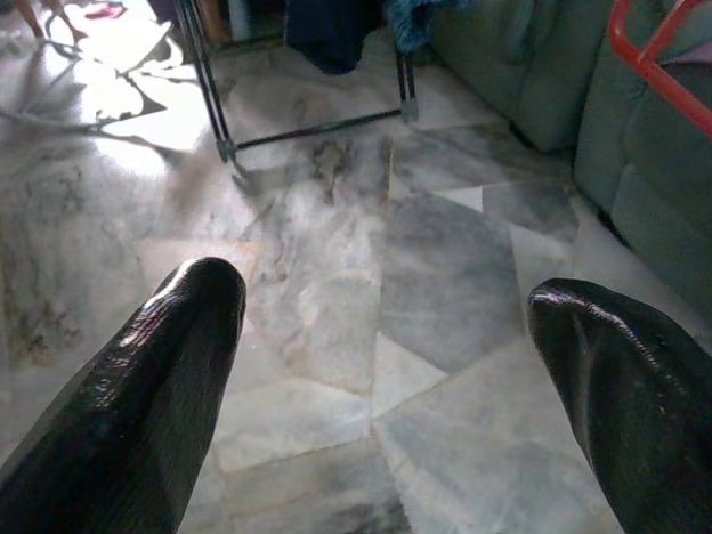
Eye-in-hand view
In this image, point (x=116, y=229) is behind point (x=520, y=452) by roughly 400 millimeters.
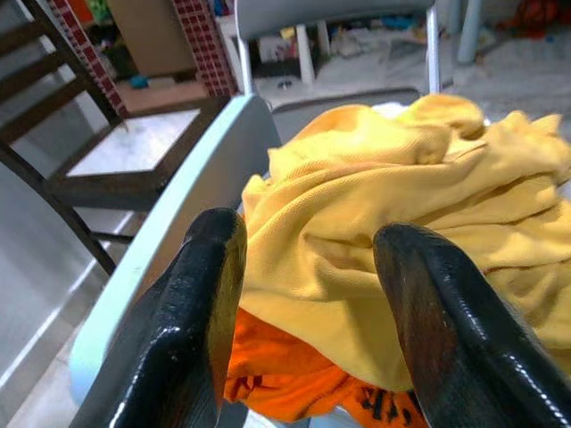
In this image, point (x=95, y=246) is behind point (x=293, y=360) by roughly 827 millimeters.
